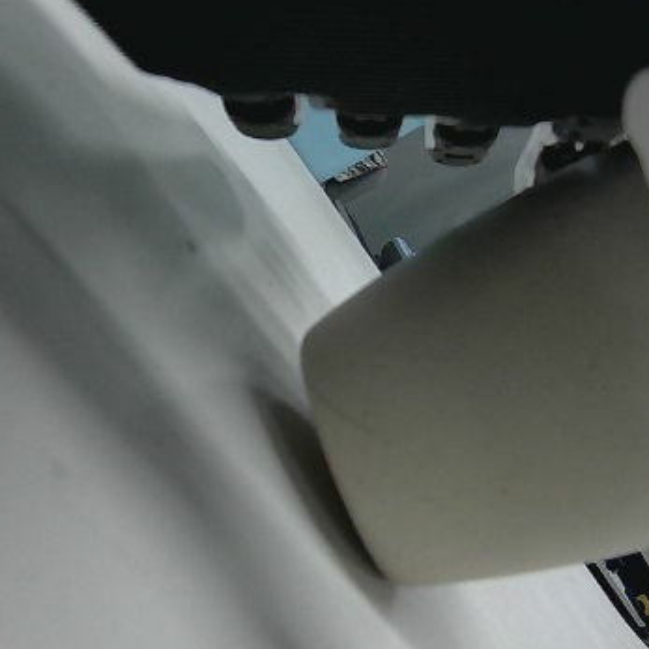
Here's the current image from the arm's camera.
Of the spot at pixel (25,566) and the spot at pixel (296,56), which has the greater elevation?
the spot at pixel (296,56)

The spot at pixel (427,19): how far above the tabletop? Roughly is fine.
2 inches

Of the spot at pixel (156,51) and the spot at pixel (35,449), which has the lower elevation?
the spot at pixel (35,449)

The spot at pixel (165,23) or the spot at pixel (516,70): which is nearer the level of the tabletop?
the spot at pixel (165,23)

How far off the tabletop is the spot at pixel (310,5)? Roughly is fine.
2 inches

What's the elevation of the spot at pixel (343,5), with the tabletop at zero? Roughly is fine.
2 inches

